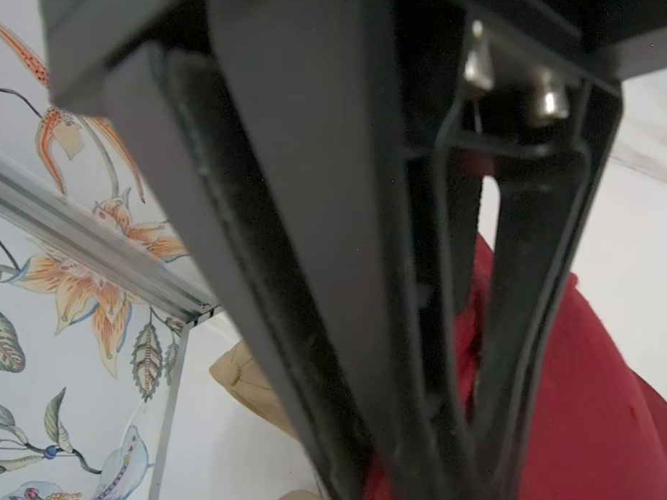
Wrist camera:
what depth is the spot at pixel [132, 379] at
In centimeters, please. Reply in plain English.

The camera sees the spot at pixel [132, 379] at a depth of 71.2 cm.

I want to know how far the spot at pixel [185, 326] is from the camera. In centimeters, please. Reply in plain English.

The spot at pixel [185, 326] has a depth from the camera of 80.2 cm.

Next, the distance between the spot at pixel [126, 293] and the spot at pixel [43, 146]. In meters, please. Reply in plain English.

Taking depth into account, the spot at pixel [126, 293] and the spot at pixel [43, 146] are 0.203 m apart.

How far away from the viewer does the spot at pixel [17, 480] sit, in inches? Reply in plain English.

The spot at pixel [17, 480] has a depth from the camera of 22.5 in.

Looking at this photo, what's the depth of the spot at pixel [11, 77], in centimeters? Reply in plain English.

The range from the camera to the spot at pixel [11, 77] is 60.0 cm.

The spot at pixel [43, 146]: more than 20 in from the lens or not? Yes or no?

Yes

